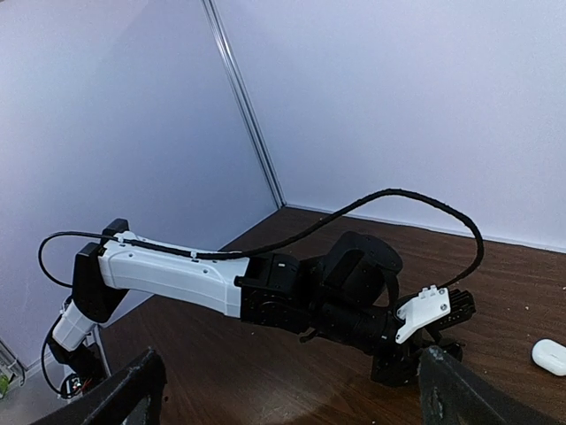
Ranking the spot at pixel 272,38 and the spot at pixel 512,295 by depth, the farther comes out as the spot at pixel 272,38.
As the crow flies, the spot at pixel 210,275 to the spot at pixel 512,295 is 18.2 in.
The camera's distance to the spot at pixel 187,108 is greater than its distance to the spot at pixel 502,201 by 12.7 in.
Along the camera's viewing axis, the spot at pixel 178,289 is 12.2 in out.
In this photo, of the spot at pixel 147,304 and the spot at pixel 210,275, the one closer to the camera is the spot at pixel 210,275.
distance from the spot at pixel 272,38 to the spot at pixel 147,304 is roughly 31.0 in
